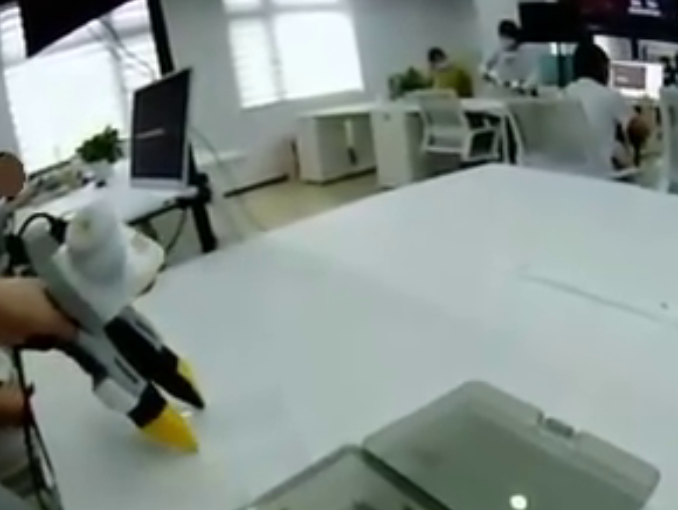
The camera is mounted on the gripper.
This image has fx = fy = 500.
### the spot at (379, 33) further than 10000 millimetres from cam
No.

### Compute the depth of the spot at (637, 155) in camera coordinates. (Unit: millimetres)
2039 millimetres.

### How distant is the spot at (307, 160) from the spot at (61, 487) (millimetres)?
4891 millimetres.

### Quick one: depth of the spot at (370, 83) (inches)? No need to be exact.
228 inches.

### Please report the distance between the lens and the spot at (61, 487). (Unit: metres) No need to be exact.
0.34 metres.

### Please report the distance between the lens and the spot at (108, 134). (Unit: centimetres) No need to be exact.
312 centimetres.

